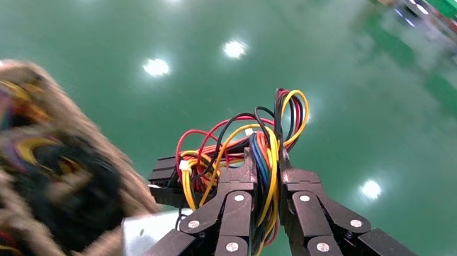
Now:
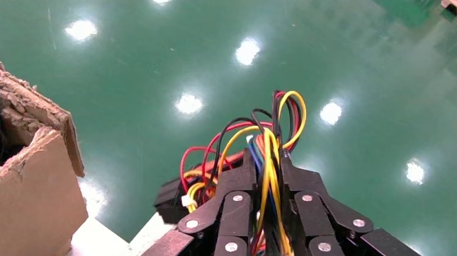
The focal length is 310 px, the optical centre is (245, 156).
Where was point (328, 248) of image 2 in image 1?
on the gripper
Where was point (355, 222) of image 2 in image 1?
on the gripper
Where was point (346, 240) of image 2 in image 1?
on the gripper
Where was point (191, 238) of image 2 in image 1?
on the gripper
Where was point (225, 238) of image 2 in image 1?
on the gripper
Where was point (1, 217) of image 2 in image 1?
out of view
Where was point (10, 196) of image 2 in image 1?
out of view
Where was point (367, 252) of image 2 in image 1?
on the gripper
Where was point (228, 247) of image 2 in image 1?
on the gripper
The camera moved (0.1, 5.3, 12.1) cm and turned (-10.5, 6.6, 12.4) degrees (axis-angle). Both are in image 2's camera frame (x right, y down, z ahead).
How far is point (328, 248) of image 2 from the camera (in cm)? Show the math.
Same point in image 1: it moves with the camera, so can't triangulate
Estimated depth ≈ 8.9 cm
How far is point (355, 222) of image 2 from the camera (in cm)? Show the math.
Same point in image 1: it moves with the camera, so can't triangulate
Estimated depth ≈ 10.3 cm
